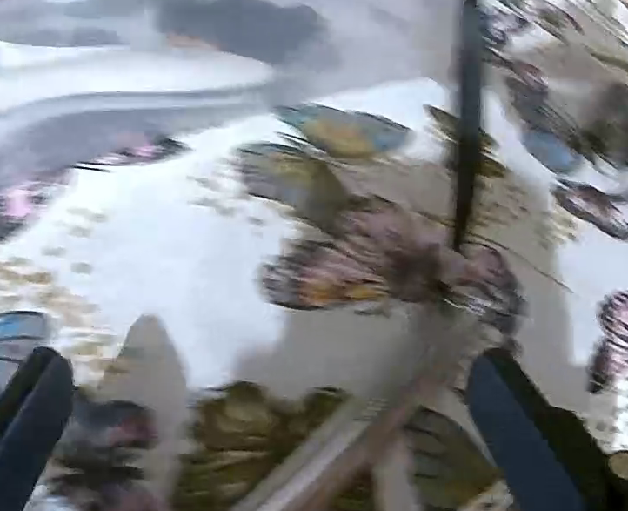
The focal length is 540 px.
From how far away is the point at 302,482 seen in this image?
13.0 cm

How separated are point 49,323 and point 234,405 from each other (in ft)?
0.197

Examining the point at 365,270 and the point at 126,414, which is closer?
the point at 126,414

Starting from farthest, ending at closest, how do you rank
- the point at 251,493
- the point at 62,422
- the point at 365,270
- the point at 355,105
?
the point at 355,105, the point at 365,270, the point at 251,493, the point at 62,422

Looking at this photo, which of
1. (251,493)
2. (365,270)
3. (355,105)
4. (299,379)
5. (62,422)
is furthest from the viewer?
(355,105)

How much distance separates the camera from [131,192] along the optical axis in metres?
0.179

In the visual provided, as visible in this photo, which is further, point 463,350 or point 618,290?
point 618,290

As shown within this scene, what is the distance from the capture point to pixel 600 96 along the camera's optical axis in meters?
0.258

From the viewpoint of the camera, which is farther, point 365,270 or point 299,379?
point 365,270

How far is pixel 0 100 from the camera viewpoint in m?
0.143

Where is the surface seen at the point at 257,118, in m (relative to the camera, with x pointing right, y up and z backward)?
(-0.023, 0.056, -0.215)

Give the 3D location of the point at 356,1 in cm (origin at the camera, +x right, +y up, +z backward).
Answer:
(1.8, 10.0, -19.5)

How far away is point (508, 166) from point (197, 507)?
0.612 feet

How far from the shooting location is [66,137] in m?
0.172

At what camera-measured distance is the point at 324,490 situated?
13.0cm

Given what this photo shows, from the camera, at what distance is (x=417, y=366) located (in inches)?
6.18

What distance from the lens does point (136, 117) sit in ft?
0.603

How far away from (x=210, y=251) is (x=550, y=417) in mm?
118

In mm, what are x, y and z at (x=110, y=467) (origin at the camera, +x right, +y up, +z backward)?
(-51, -56, -124)

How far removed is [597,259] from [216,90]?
0.552ft

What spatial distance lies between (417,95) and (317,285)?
124mm

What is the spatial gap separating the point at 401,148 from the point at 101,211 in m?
0.123

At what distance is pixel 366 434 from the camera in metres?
0.141
